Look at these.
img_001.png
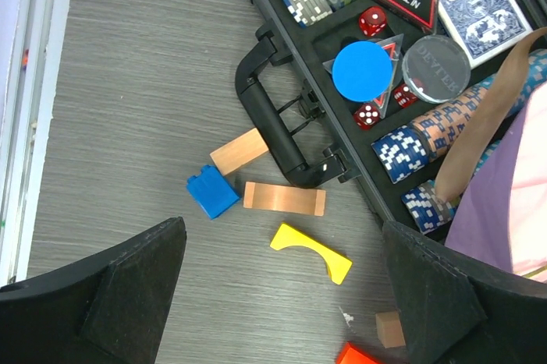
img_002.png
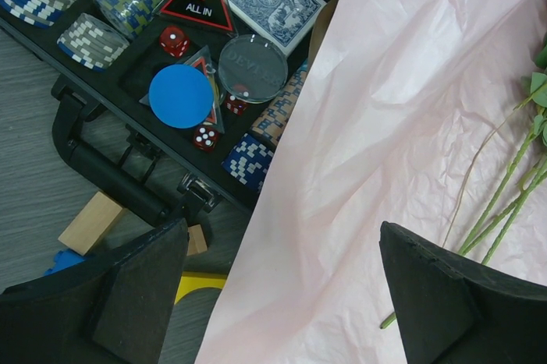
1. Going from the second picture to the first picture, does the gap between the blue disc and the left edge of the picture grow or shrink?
Grow
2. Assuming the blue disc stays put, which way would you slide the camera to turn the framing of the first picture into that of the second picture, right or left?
Right
